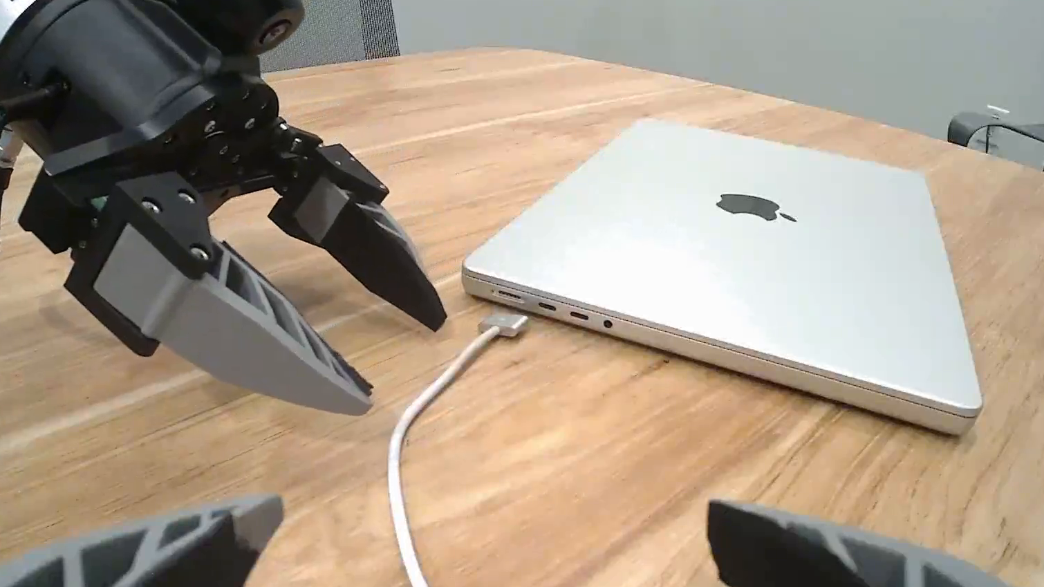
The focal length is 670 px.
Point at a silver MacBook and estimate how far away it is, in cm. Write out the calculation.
Location: (785, 264)
Endpoints: (549, 192), (961, 311)
Span in pixels = sqrt((961 - 549)^2 + (311 - 192)^2) = 429 px
Physical span ≈ 21.8 cm
Distance = focal length * physical span / span in pixels = 670 * 21.8 / 429 = 34.0 cm
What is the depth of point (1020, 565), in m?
0.188
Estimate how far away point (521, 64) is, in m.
0.806
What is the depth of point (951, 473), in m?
0.223
